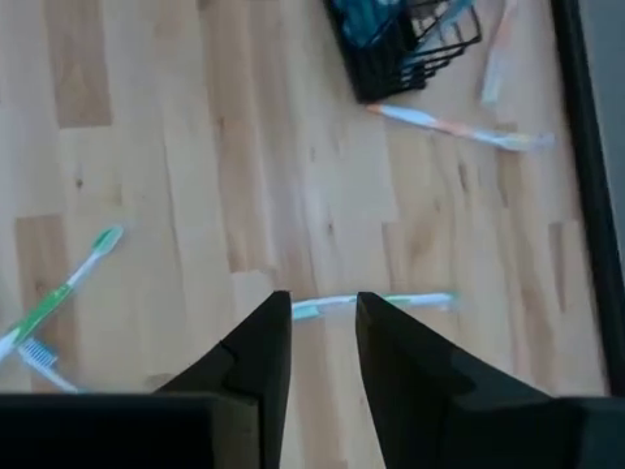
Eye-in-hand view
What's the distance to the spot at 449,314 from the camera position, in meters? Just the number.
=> 0.445
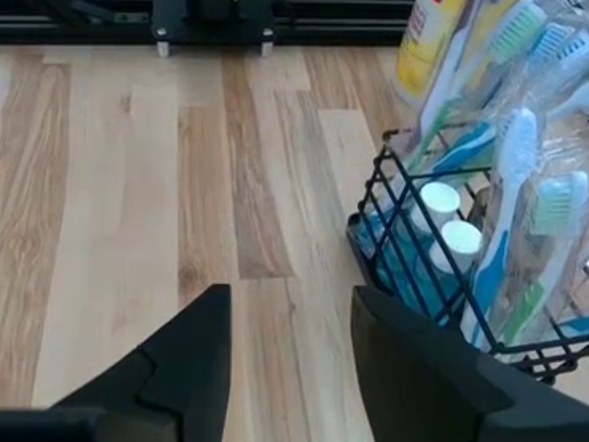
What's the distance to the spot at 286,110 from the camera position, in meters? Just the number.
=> 0.487
